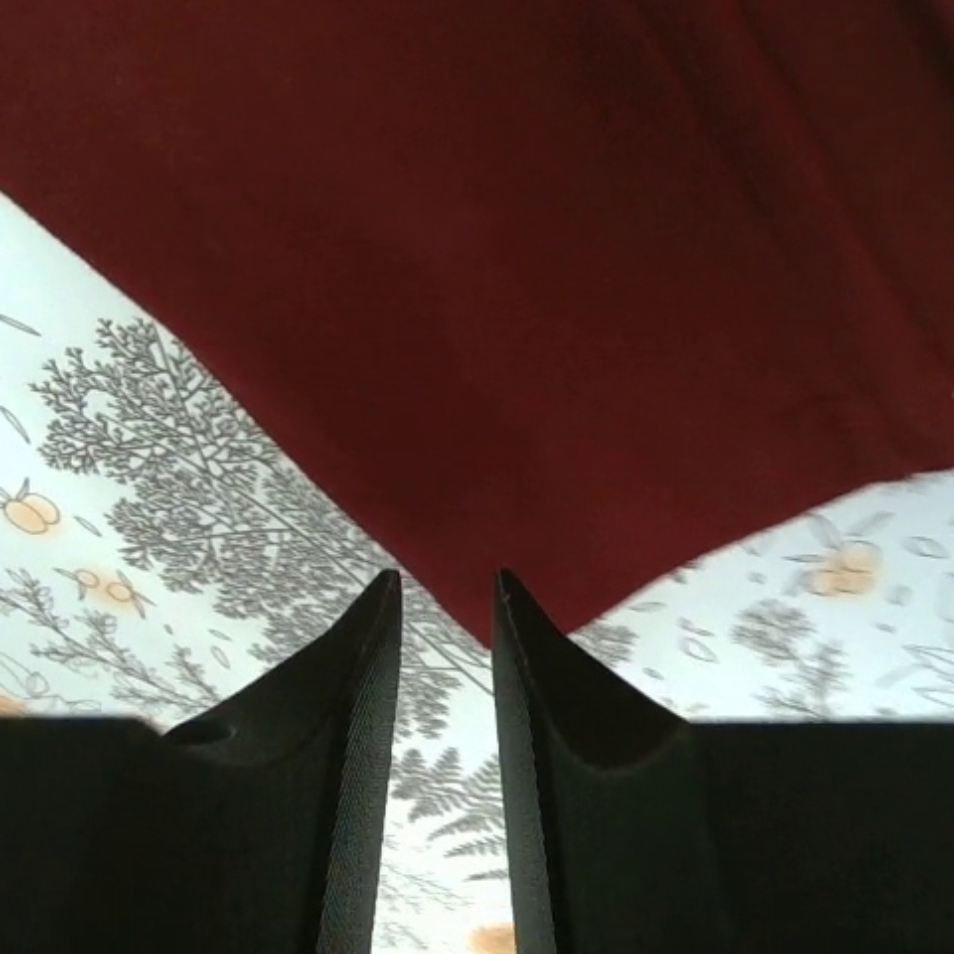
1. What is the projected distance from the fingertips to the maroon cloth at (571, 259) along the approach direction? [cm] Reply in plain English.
About 3.7 cm.
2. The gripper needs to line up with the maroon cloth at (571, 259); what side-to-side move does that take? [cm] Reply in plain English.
Looks like 2.2 cm to the right.
